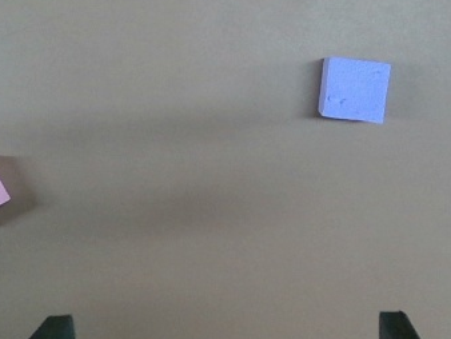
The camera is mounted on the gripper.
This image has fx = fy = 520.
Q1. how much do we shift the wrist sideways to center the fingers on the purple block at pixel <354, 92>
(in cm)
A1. Just about 10.2 centimetres to the right.

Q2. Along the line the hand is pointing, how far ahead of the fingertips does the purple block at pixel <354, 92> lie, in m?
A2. Something like 0.347 metres.

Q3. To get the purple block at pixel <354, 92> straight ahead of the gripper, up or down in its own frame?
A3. Go up.

